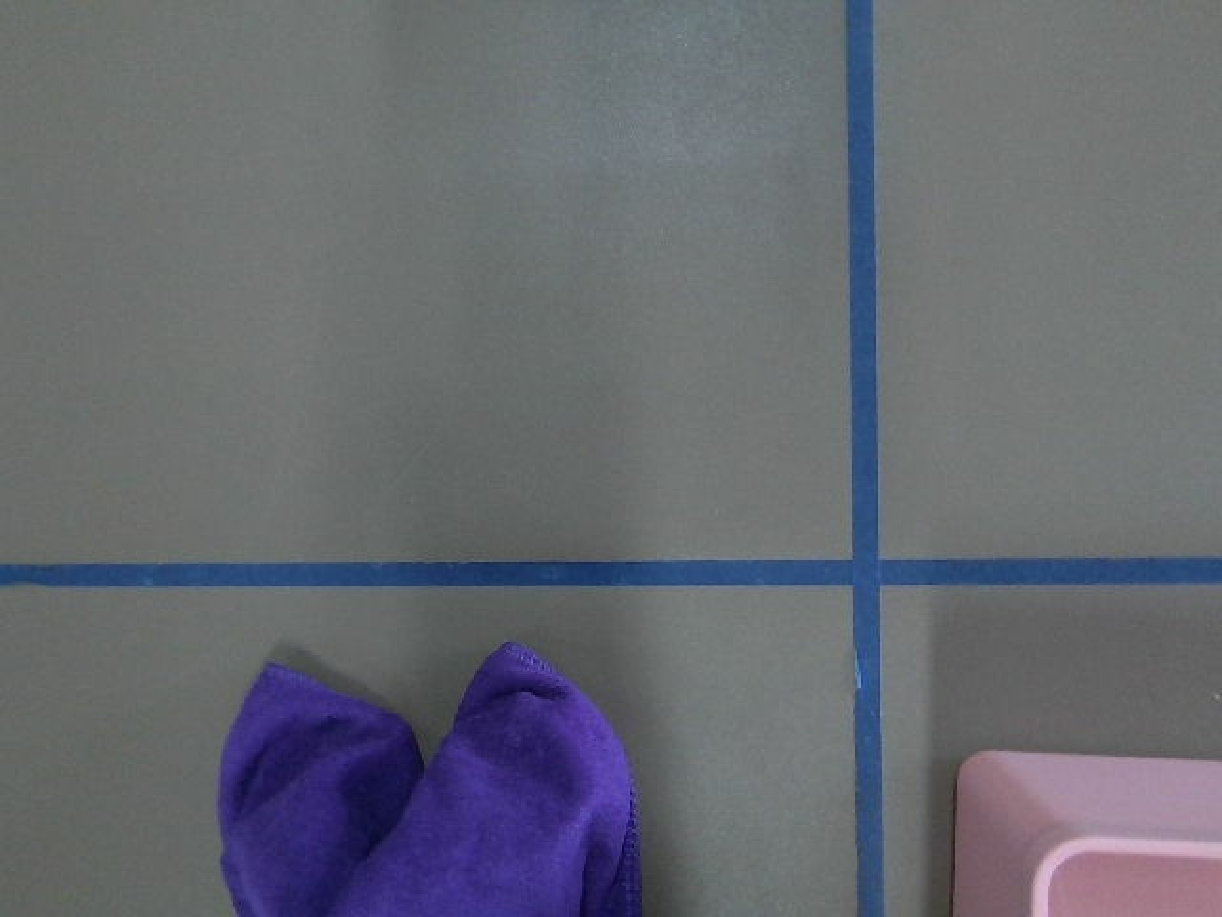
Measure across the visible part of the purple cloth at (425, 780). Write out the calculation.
Physical span ~ 16.4 cm
Edges: (220, 780), (631, 780)
Apparent span = 631 - 220 = 411 px
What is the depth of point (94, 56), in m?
0.37
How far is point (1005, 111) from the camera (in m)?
0.33
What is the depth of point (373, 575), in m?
0.36
